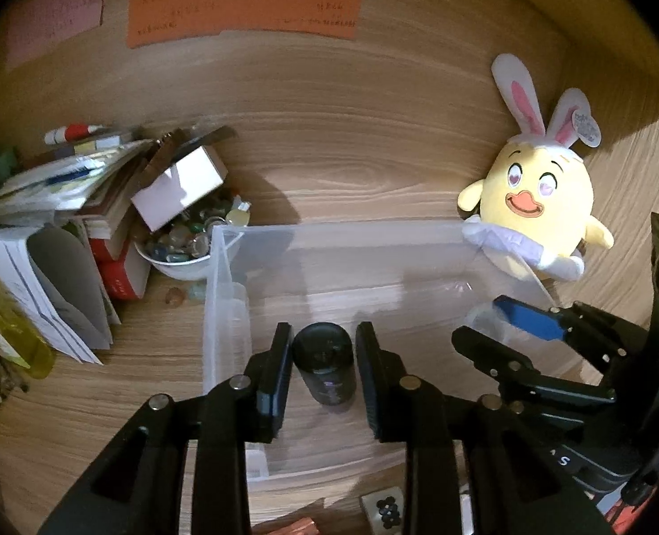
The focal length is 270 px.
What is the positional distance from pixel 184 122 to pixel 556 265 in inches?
15.55

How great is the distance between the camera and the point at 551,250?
22.0cm

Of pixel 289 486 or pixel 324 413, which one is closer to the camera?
pixel 289 486

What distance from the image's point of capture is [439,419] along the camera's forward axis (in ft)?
0.197

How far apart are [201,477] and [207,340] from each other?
8.5cm

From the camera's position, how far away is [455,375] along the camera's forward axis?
202 mm

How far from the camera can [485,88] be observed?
0.236 m

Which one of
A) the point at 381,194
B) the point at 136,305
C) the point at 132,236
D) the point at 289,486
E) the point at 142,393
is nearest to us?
the point at 289,486

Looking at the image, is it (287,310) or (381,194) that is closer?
(287,310)

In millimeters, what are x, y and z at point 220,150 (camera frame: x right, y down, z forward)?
(-106, -113, 234)

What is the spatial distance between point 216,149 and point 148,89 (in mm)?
96

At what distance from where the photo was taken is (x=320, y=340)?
0.345 feet

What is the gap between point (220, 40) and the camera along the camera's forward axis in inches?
6.24

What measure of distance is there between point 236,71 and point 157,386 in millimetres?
267

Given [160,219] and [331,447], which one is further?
[160,219]

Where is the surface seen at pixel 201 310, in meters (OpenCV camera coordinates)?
(-0.112, 0.038, 0.218)

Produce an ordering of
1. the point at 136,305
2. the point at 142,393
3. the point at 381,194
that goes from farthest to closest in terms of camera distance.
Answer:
1. the point at 381,194
2. the point at 136,305
3. the point at 142,393

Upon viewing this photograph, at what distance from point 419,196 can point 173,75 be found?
1.034 feet

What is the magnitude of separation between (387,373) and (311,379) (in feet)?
0.113

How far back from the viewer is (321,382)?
105 millimetres

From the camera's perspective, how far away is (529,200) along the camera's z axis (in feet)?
0.764

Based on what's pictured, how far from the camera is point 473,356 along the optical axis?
136 mm

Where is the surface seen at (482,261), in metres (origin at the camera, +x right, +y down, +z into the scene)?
(0.164, -0.005, 0.262)
